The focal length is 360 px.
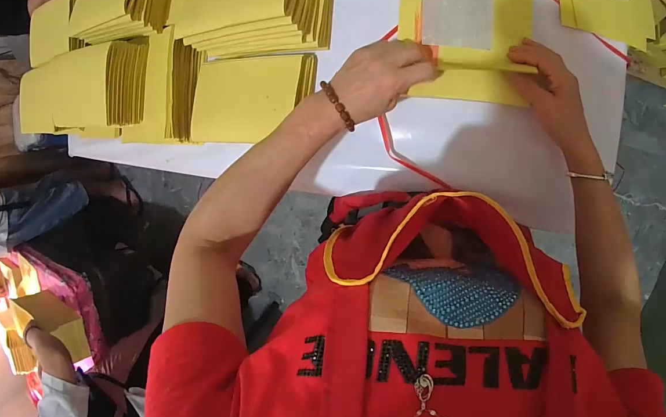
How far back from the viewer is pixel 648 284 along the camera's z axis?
3.820ft

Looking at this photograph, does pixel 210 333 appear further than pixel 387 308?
Yes

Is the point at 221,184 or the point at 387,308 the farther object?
the point at 221,184

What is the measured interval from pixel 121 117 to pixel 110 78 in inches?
2.28

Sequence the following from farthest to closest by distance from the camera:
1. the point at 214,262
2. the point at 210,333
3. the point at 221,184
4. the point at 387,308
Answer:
the point at 221,184
the point at 214,262
the point at 210,333
the point at 387,308

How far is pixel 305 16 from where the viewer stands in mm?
370

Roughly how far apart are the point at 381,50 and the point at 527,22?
188mm

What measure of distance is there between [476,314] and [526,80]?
266mm

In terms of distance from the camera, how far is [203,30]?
1.206 feet

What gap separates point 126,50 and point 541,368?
0.558 metres

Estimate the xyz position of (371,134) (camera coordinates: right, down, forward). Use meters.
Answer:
(0.052, -0.103, 0.487)

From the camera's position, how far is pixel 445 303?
0.209 m

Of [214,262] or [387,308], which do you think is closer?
[387,308]

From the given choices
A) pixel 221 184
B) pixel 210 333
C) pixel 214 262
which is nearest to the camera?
pixel 210 333

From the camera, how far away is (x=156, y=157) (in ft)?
1.792

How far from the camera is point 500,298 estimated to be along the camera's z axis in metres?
0.205

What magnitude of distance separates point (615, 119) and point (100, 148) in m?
0.870

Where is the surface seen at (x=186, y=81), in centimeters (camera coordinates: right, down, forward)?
(-21.6, -18.1, 46.3)

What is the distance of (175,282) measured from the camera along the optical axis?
29.5cm

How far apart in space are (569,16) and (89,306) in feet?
4.439

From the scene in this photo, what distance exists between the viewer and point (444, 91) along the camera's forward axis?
0.378 meters

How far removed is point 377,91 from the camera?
323mm

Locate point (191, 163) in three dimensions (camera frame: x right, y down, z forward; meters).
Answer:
(-0.222, -0.069, 0.523)
